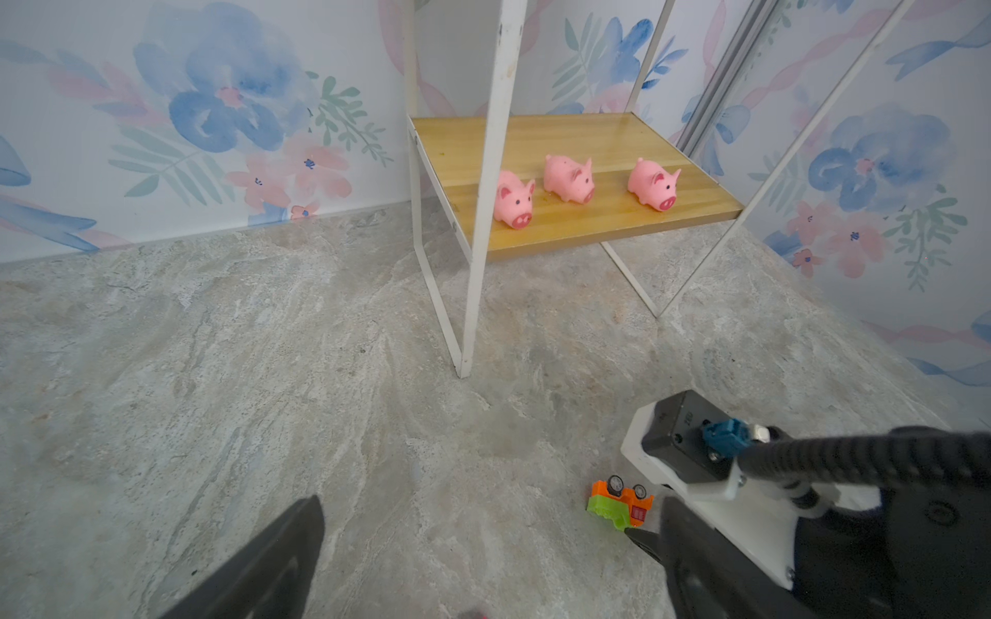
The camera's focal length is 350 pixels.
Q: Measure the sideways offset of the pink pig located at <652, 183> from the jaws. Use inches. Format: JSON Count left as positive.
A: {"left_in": -5.8}
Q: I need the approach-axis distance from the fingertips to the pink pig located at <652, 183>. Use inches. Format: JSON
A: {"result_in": 10.0}
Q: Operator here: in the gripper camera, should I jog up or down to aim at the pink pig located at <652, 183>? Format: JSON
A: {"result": "up"}
